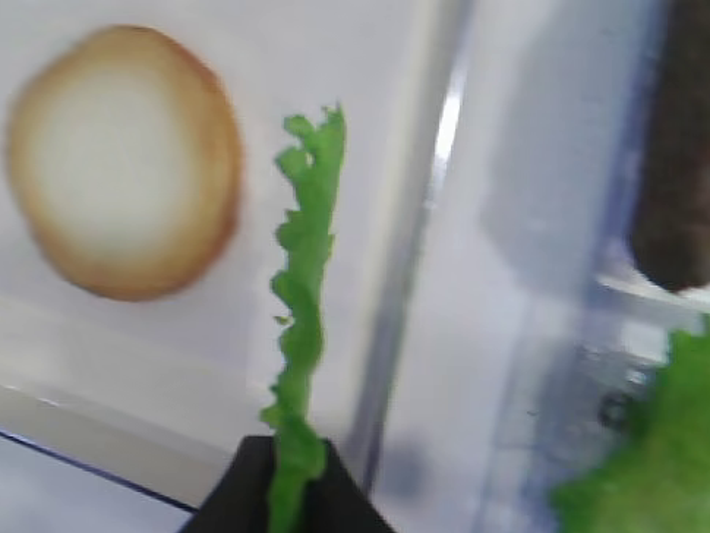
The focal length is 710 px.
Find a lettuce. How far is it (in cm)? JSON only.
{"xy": [662, 523], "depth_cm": 17.9}
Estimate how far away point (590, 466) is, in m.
0.231
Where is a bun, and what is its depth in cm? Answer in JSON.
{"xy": [125, 160], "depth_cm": 25.4}
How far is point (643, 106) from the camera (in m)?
0.218
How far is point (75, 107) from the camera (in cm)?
25.7
